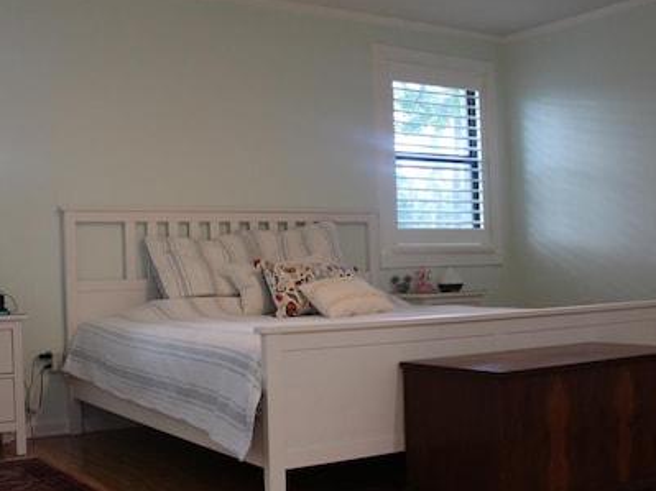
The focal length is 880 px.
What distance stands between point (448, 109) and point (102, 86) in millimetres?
2416

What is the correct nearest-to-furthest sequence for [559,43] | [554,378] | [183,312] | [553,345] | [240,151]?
[554,378] < [553,345] < [183,312] < [240,151] < [559,43]

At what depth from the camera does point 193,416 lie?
9.93 ft

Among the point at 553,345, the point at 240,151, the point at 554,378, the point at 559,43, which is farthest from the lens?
the point at 559,43

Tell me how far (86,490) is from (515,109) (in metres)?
4.13

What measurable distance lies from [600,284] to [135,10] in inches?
129

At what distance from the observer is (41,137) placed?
4400mm

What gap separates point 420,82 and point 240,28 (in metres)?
1.34

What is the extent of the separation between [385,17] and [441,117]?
0.77 meters

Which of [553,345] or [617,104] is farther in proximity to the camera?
[617,104]

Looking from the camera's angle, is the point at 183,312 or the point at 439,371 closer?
the point at 439,371

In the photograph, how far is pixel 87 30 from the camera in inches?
180

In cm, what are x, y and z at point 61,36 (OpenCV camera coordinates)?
(-138, -108, 450)

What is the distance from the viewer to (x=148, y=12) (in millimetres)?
4757

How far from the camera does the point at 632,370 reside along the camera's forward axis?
3019 mm

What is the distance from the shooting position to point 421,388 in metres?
2.91

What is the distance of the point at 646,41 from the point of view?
17.7ft

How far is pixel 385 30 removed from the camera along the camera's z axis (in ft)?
18.6

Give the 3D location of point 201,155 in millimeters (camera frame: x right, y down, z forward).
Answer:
(-705, -504, 4875)

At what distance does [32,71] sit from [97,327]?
54.4 inches

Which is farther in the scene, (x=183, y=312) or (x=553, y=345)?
(x=183, y=312)

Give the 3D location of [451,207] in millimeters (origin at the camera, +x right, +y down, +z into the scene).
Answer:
(820, -252, 5969)

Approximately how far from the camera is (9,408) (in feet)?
12.8
